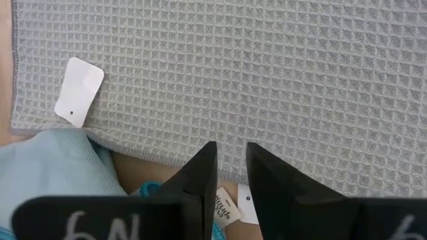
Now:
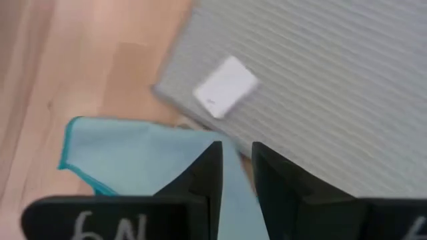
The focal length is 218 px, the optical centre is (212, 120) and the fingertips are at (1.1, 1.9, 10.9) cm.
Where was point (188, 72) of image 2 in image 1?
[41, 97]
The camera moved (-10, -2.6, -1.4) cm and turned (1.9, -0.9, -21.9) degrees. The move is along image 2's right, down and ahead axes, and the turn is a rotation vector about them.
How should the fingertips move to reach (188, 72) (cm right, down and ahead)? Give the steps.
Match in image 1: (41, 97)
Lens distortion: small
Corrected for the turn = (41, 97) rotated by (-1.9, 0.9, 21.9) degrees = (67, 44)
Parallax in x = 67 − 188 = -121 px
Pixels from centre = 67 − 212 = -145 px
Depth = (focal length × move right − pixels from centre × move ahead) ÷ parallax = (218 × (-10) − (-145) × (-1.4)) ÷ (-121) = (-2180 − 203) ÷ (-121) = -2383 ÷ (-121) = 19.7 cm
Right of the camera = (x − centre x) × depth ÷ focal length = (188 − 212) × 19.7 ÷ 218 = -2.2 cm
Down from the camera = (y − centre y) × depth ÷ focal length = (72 − 120) × 19.7 ÷ 218 = -4.3 cm
From the fingertips = (right, down, depth) − fingertips = (-2.2, -4.3, 19.7) − (1.1, 1.9, 10.9) = (-3.3, -6.2, 8.8) cm
Between the fingers? no
